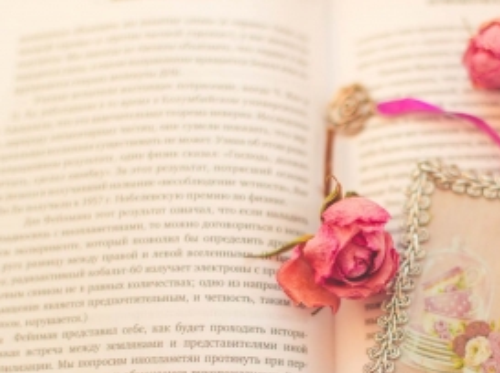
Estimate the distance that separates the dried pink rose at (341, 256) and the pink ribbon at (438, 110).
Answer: Close to 6.5 centimeters.
